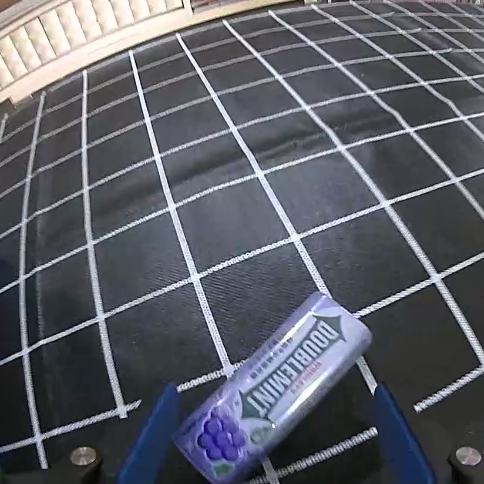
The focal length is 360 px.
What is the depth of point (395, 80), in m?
0.23
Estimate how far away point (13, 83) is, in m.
0.98
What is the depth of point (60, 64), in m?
1.04
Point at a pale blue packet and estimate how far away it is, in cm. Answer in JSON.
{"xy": [285, 378], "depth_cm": 12.1}
